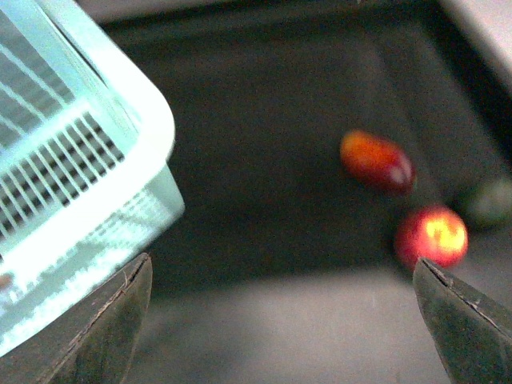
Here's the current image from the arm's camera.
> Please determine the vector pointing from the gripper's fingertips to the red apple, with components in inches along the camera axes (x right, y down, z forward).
(7.8, 0.9, 10.6)
